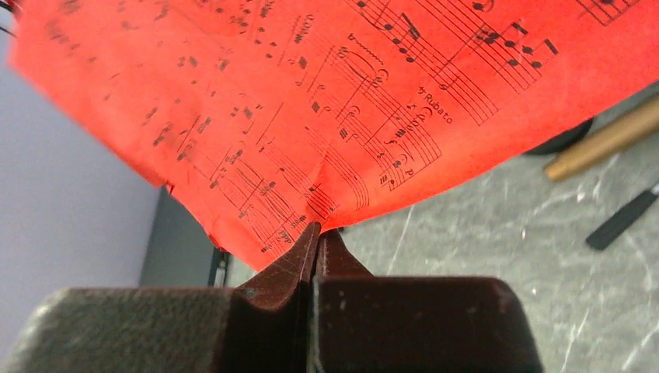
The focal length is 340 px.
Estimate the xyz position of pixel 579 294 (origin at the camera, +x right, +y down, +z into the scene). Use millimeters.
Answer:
(267, 120, 365)

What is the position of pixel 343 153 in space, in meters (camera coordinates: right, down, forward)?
(0.004, -0.014, 0.148)

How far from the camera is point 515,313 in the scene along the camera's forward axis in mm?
32

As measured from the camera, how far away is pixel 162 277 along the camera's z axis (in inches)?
31.03

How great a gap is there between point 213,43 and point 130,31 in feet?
0.15

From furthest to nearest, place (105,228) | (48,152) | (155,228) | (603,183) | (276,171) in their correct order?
(155,228) > (105,228) > (48,152) > (603,183) > (276,171)

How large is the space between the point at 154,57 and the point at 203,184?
6.5cm

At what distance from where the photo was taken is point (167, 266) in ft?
2.58

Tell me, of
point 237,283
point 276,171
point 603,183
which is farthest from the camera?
point 237,283

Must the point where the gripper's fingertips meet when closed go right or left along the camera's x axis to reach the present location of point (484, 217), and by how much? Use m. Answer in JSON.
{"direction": "right", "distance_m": 0.203}

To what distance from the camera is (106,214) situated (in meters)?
0.82

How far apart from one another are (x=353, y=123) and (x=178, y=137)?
3.38 inches

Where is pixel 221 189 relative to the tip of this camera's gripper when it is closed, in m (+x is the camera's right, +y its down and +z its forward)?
(-0.049, -0.016, 0.011)

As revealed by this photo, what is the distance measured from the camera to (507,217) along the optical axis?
1.409 ft

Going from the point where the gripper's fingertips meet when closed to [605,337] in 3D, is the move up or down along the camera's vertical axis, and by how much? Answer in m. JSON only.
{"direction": "down", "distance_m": 0.138}

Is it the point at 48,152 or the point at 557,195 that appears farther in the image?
the point at 48,152

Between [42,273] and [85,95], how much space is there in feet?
2.51

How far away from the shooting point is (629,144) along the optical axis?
36.3 cm

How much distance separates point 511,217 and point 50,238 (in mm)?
899

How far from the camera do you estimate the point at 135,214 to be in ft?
2.87

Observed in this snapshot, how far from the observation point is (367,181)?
14.7 cm

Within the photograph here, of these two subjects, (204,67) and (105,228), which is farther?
(105,228)

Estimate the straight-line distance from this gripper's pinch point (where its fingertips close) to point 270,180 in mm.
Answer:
32

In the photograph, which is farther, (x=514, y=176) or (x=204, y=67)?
(x=514, y=176)

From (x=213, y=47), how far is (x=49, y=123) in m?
0.85

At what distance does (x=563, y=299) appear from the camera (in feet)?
1.22

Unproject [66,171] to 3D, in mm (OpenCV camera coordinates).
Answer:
(-619, -31, 767)
